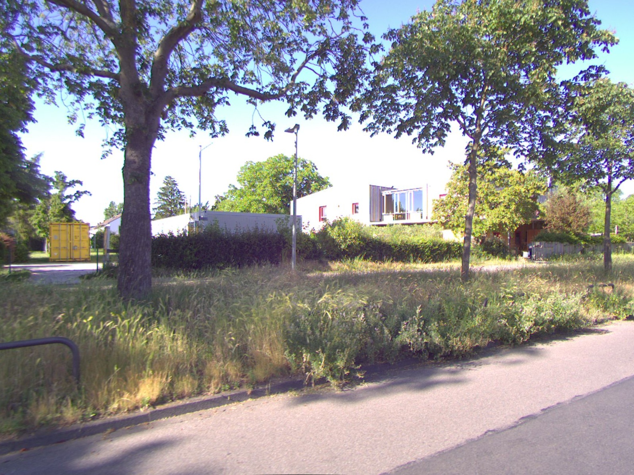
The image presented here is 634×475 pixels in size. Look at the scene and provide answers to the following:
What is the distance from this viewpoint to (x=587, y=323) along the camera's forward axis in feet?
26.4

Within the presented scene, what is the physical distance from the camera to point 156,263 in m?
14.6

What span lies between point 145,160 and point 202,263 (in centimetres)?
987

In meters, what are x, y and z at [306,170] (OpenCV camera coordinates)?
(-1.68, -10.24, 62.41)

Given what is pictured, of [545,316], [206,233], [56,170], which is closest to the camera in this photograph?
[545,316]

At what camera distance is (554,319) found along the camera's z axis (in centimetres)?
724

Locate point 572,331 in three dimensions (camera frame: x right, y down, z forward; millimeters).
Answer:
(4711, 1679, 7405)

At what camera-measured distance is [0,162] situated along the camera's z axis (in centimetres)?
1267

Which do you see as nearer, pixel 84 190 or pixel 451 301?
pixel 451 301

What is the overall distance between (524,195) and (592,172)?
953 centimetres

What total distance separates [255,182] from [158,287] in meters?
56.7

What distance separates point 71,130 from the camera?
28.2 ft

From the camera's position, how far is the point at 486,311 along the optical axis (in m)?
6.37

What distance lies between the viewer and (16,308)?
496 cm

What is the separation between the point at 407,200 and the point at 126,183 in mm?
39491

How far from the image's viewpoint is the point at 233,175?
63868 mm

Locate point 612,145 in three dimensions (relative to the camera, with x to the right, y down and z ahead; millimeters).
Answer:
(10119, -3030, 13850)

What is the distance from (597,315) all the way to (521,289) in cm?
270

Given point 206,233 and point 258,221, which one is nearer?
point 206,233

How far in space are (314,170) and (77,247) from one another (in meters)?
42.2

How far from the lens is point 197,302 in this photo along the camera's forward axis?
5.35 m

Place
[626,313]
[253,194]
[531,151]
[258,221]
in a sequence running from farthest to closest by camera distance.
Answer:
[253,194]
[258,221]
[531,151]
[626,313]

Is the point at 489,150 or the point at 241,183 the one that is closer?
the point at 489,150
